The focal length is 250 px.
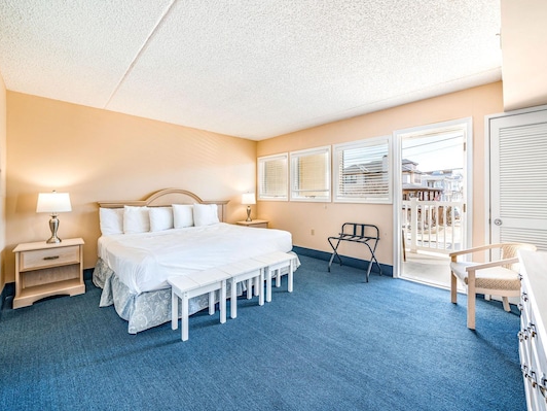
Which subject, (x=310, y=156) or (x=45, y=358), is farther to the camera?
(x=310, y=156)

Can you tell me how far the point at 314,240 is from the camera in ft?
16.2

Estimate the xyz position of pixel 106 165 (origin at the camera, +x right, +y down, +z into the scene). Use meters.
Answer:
(-2.66, -0.65, 4.16)

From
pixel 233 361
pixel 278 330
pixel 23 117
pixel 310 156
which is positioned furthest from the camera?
pixel 310 156

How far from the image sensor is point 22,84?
330 cm

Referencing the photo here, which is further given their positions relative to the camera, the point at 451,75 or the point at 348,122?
the point at 348,122

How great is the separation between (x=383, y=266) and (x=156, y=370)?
10.9 ft

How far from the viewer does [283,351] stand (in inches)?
79.4

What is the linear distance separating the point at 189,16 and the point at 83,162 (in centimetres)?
310

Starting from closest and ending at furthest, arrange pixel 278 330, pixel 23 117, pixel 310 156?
pixel 278 330
pixel 23 117
pixel 310 156

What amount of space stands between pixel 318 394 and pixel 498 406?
109 cm

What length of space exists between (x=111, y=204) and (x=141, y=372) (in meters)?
3.04

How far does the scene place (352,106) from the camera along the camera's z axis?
147 inches

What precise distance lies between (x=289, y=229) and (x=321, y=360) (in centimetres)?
362

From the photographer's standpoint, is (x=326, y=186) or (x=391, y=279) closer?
(x=391, y=279)

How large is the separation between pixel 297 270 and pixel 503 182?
3.01m

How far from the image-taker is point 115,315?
2.73m

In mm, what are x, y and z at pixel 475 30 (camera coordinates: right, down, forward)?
(1689, -1456, 1930)

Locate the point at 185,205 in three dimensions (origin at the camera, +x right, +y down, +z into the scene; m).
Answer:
(-1.56, 0.00, 4.56)

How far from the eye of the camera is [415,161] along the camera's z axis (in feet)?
19.8

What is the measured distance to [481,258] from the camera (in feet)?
9.37

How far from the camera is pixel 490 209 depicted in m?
2.79

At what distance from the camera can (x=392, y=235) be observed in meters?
3.73
